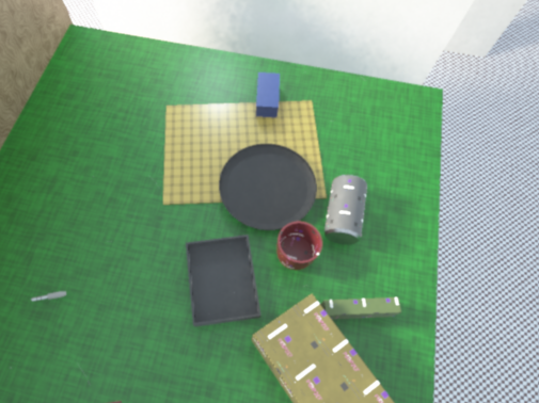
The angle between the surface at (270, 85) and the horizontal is 0 deg.
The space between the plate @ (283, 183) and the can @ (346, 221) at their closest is 2.7 cm.
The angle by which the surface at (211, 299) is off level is 0 deg.
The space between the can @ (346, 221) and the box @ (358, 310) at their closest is 10.7 cm.
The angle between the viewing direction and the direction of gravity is 27 deg.
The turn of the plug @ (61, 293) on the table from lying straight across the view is 13 deg.
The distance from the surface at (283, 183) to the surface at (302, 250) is 14.5 cm.
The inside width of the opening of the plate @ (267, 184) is 19.4 cm.
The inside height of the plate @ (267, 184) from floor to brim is 1.2 cm.
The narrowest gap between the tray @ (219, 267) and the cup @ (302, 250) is 4.9 cm.
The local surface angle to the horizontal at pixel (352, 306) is 0 deg.
